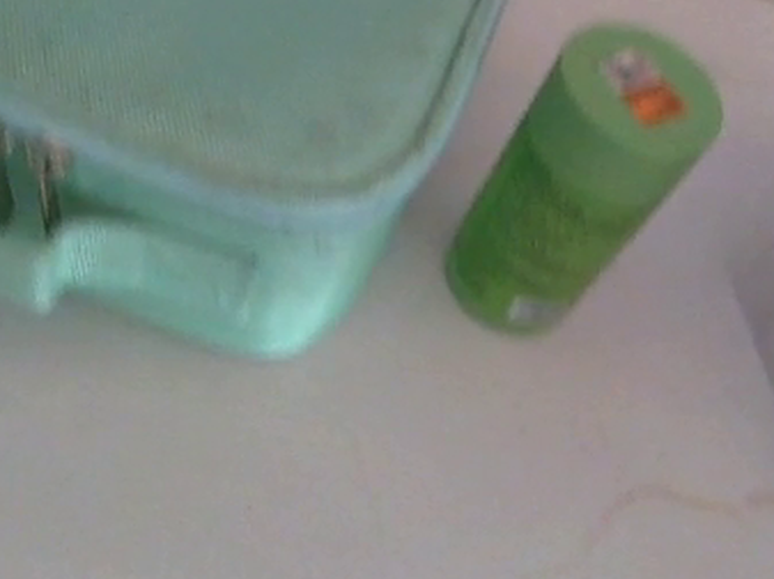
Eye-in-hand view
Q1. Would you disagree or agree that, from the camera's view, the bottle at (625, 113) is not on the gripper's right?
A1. disagree

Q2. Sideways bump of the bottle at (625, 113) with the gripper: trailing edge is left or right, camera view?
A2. left

